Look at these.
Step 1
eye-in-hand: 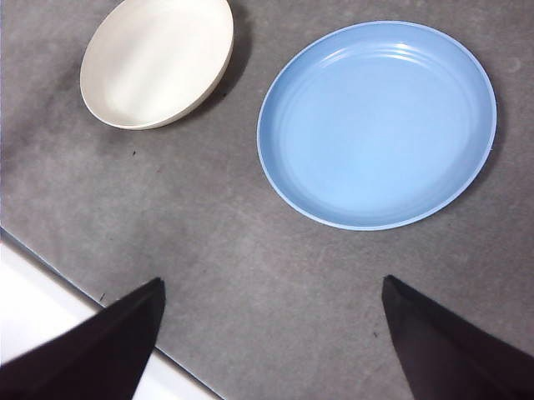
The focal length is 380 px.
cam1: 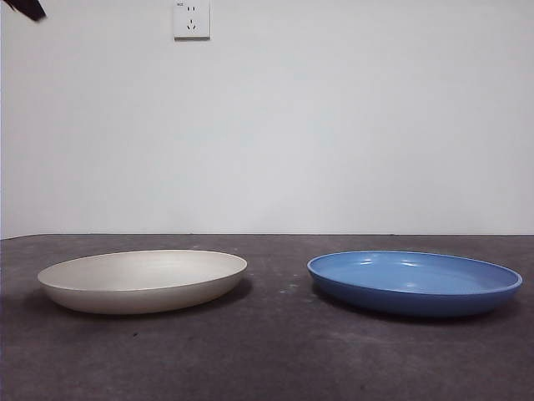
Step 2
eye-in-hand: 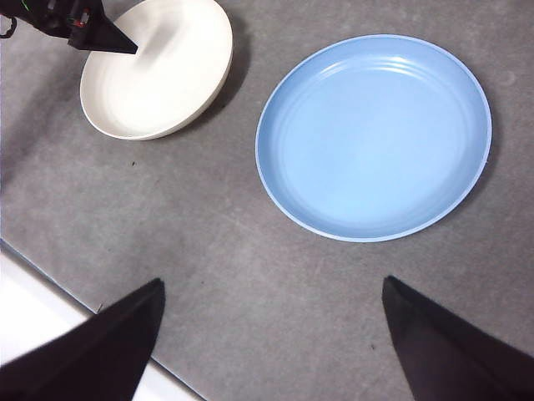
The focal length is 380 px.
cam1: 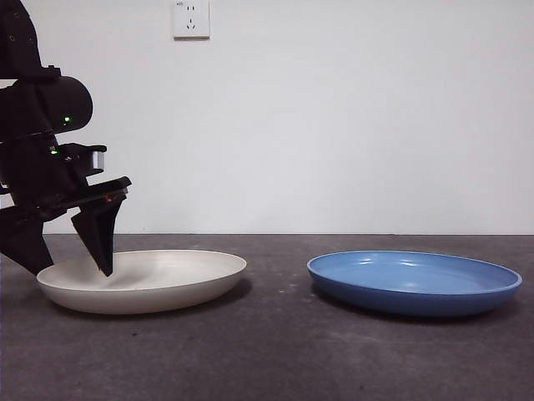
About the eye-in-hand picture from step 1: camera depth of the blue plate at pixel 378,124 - 14 inches
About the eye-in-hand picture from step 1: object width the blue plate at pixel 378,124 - 8 inches
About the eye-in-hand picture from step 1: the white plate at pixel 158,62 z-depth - 18 inches
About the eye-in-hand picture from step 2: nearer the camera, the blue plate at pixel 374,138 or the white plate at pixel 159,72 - The blue plate
